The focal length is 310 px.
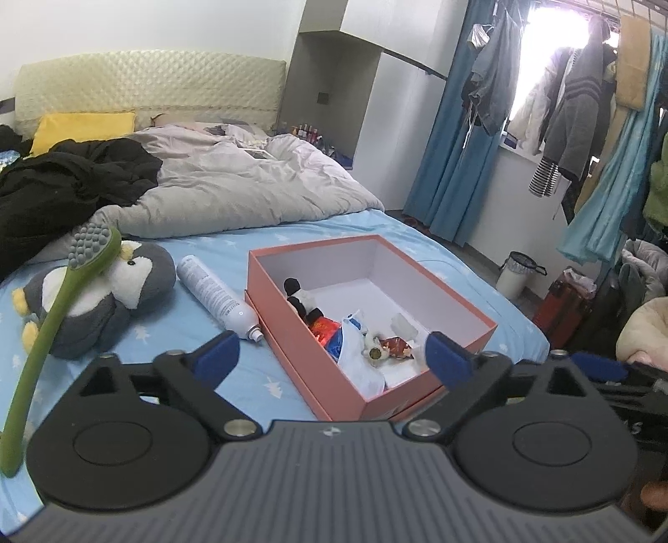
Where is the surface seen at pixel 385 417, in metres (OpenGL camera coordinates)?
(0.068, -0.204, -0.374)

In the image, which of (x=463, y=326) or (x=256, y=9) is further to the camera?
(x=256, y=9)

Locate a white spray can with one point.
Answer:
(216, 296)

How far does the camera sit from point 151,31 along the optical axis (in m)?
1.25

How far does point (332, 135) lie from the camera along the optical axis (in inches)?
86.99

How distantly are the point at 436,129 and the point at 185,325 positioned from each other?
243.0 centimetres

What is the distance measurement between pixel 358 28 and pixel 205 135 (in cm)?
115.5

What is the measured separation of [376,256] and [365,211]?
445 millimetres

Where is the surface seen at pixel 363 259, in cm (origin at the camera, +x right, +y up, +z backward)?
(6.7, 0.7, -71.4)

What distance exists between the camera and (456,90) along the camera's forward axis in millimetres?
2077

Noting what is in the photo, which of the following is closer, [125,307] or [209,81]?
[125,307]

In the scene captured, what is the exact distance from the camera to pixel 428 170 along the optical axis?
248.1 cm

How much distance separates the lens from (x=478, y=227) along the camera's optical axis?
2384 mm

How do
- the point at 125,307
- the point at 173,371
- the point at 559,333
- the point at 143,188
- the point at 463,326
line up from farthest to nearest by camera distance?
the point at 559,333 → the point at 143,188 → the point at 463,326 → the point at 125,307 → the point at 173,371

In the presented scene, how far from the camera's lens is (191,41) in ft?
4.69

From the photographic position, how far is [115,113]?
4.405 ft

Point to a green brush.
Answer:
(55, 317)

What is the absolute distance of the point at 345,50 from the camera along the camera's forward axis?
190.8 centimetres

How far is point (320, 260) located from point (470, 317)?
31.7 centimetres
